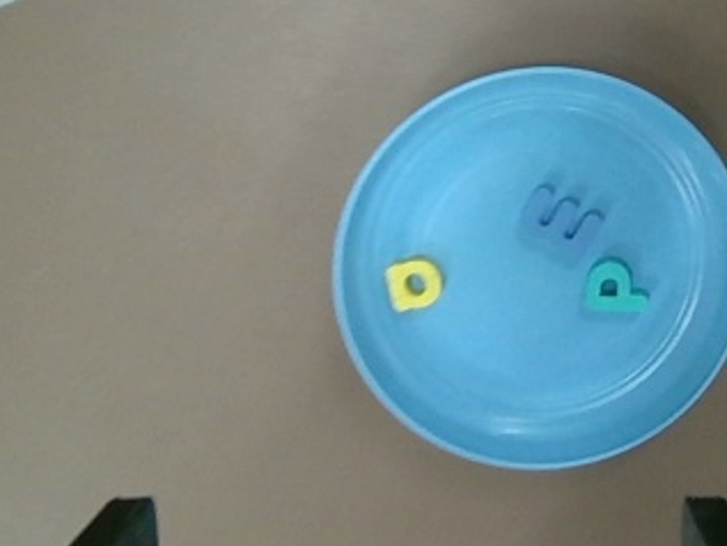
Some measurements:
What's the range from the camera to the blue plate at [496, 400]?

450 mm, roughly.

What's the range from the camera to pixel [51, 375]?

482 mm, roughly.

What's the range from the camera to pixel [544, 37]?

407 mm, roughly.

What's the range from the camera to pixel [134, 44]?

430 mm, roughly.

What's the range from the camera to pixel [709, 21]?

397 mm, roughly.

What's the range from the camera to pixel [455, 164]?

420 mm, roughly.

